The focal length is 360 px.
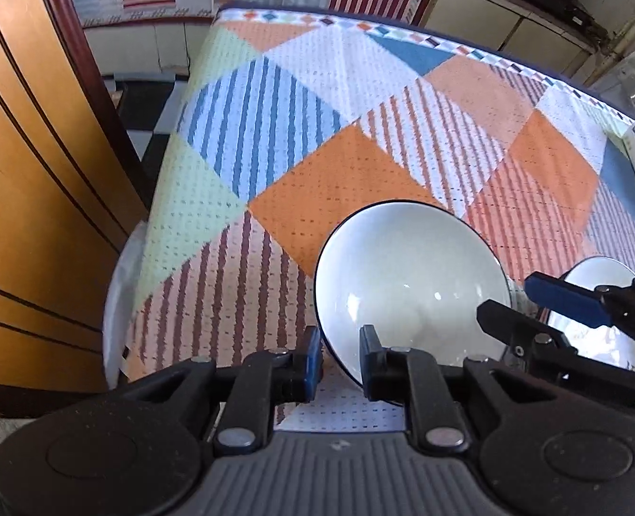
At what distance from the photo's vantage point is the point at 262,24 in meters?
0.338

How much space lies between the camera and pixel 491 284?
191mm

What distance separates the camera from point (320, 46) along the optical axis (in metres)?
0.335

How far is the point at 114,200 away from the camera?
0.432m

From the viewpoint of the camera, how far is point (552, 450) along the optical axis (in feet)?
0.156

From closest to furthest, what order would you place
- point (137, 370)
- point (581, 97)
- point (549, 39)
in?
point (137, 370), point (581, 97), point (549, 39)

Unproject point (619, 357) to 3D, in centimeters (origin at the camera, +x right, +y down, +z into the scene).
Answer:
(27.3, 9.4, 22.7)

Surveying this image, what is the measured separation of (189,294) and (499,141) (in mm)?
328

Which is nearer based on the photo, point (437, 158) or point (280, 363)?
point (280, 363)

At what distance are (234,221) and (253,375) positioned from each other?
175 millimetres

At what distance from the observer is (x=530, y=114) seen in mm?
357

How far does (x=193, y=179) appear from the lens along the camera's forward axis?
254 millimetres

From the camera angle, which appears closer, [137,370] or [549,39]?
[137,370]

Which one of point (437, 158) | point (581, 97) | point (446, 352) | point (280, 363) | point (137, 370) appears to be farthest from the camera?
point (581, 97)

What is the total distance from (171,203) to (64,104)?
0.210 metres

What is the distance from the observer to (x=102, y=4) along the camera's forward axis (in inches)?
32.07

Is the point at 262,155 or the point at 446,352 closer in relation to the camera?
the point at 446,352

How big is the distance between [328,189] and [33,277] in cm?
32.4

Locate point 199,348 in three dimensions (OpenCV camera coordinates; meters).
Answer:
(-0.076, 0.058, 0.214)

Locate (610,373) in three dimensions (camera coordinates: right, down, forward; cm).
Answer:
(10.6, 4.3, 9.2)

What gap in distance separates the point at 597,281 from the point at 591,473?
0.267 m

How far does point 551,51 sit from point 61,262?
62.63 inches

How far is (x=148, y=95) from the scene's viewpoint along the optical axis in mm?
1196
